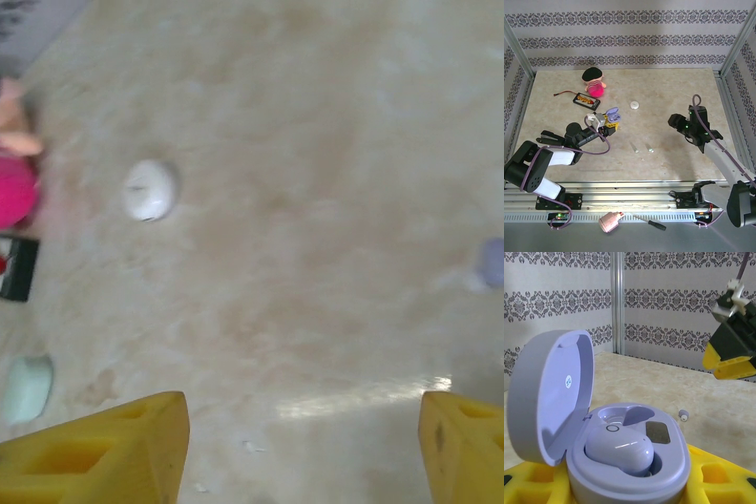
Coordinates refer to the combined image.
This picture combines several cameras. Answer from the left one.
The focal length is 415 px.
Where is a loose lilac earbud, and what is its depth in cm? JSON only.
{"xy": [498, 260], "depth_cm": 17.9}
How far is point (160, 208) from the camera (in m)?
0.318
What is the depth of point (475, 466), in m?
0.066
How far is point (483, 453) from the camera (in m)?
0.064
